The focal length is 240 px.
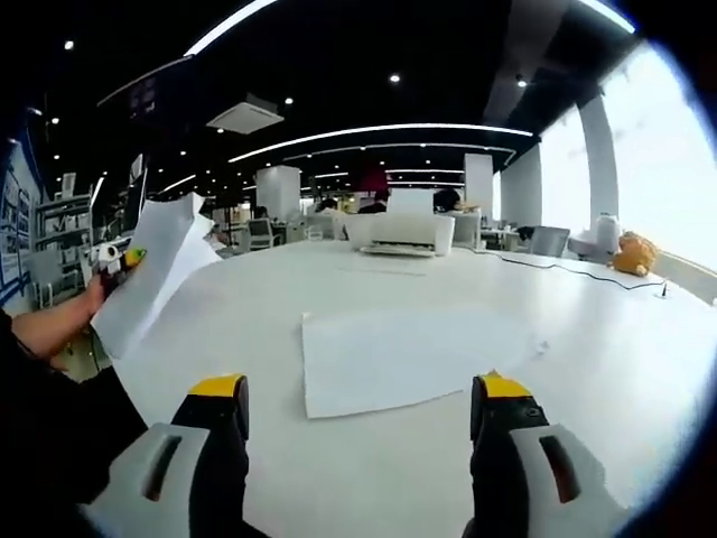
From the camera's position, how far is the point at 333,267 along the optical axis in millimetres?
663

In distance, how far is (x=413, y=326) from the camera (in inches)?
12.02

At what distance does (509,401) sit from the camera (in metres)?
0.070

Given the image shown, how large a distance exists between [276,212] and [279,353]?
562.3cm

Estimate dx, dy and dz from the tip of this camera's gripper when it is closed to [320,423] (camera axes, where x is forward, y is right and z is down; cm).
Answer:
(2.0, -3.9, 5.6)

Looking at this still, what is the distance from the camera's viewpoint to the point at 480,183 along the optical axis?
15.612 feet

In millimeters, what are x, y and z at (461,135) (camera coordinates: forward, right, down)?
(4033, 2148, -2902)

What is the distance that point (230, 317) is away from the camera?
325mm

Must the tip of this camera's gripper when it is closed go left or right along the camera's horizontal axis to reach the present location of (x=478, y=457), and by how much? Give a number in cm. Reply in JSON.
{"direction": "right", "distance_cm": 3.0}

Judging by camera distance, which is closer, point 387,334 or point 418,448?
point 418,448

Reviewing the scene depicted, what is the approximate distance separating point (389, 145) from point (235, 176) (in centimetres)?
380.7

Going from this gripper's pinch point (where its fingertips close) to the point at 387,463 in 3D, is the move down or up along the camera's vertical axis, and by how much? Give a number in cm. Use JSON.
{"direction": "down", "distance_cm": 6.4}

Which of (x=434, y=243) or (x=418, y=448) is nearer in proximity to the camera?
(x=418, y=448)

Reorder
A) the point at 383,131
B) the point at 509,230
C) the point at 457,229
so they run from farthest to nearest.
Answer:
the point at 383,131 > the point at 509,230 > the point at 457,229

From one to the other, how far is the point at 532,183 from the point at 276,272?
16.834 feet

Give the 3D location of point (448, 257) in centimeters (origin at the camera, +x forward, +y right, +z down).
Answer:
(81.8, 32.7, -5.7)

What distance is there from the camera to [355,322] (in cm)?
32.4

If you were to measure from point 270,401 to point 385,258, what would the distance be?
664mm

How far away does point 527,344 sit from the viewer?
0.230 metres

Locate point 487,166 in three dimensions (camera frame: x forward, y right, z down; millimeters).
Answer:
(4621, 3073, -2536)

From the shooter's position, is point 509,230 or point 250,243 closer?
point 509,230

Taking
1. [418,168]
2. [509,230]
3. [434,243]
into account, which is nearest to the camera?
[434,243]

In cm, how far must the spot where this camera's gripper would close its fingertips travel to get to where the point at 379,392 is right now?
7.3

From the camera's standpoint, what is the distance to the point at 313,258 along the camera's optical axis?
2.631 ft

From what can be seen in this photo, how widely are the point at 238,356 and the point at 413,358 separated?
0.192 m

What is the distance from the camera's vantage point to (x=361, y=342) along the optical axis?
268 millimetres

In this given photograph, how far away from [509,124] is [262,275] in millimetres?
4590
